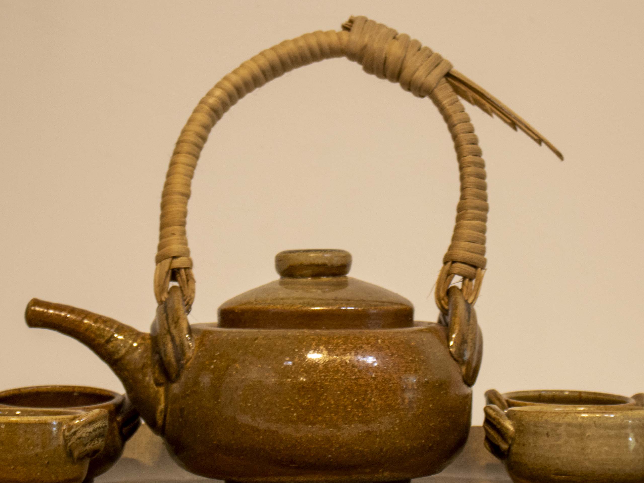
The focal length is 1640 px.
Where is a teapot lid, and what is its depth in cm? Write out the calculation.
Pixel: (316, 298)
Edges: (222, 304), (411, 304)
Span in pixels = 411 - 222 = 189 px
Actual span: about 9.8 cm
Depth = focal length * actual span / span in pixels = 1640 * 9.8 / 189 = 85.0 cm
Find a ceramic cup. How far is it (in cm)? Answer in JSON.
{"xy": [580, 444], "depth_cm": 81.2}
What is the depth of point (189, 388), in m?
0.826
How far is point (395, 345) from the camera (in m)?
0.816
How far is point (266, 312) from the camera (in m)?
0.841
